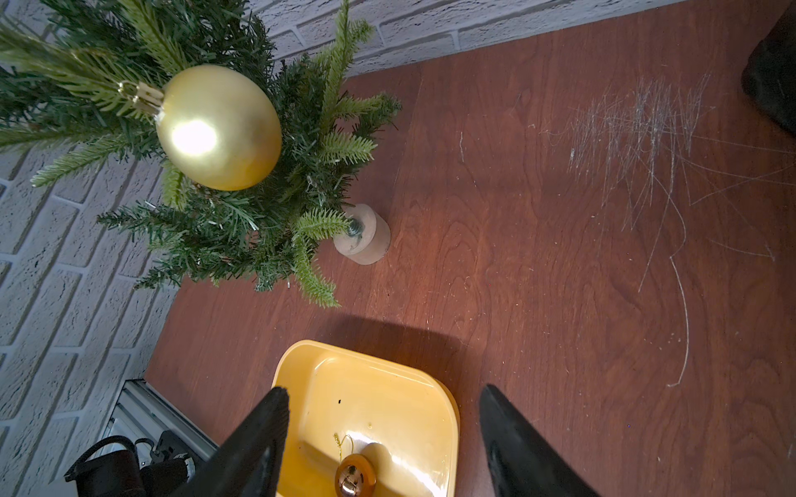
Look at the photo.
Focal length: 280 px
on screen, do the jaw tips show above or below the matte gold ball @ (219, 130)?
Below
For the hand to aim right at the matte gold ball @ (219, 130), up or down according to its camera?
Up
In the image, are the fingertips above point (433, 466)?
Yes
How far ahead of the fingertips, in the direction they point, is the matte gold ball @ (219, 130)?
Roughly 0.073m
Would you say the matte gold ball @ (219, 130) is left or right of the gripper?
Left
